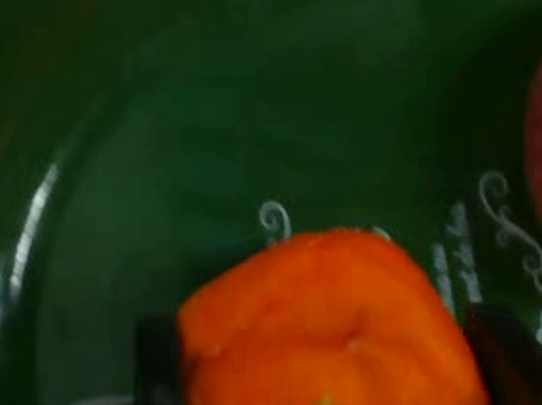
From the camera, the spot at 52,256 is more distant than the spot at 232,402 by 51 millimeters.
Relative to the camera, the spot at 315,171 sits at a depth of 227 millimeters.
In the real scene, the spot at 520,347 and the spot at 336,260 are separated by 32 millimeters, point to point.
From the spot at 52,256 to the spot at 148,246 it is 20 millimeters.
Of the two, the spot at 148,246 and the spot at 336,260, the farther is the spot at 148,246.
Comparing the spot at 520,347 with the spot at 319,182, the nearer to the camera is the spot at 520,347.
A string stretched from the spot at 232,402 to the spot at 319,182 would measure 65 millimeters.
